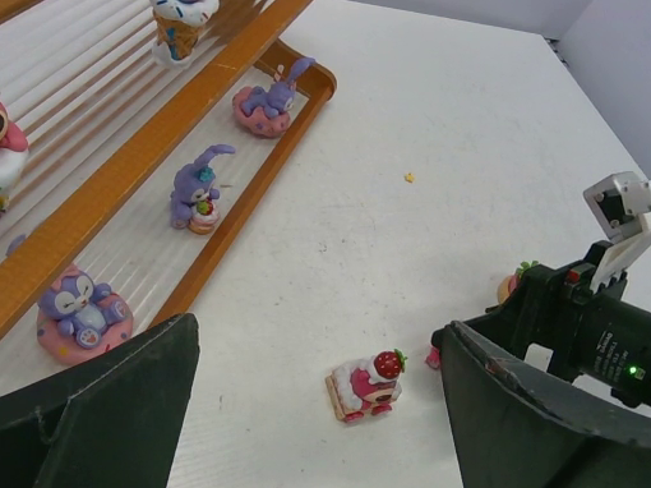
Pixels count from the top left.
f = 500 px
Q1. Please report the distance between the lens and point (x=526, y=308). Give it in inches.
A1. 13 in

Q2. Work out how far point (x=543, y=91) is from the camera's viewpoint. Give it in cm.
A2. 86 cm

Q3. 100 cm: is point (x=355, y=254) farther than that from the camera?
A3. no

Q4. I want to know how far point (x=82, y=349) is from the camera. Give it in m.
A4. 0.33 m

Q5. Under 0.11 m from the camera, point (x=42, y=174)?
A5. no

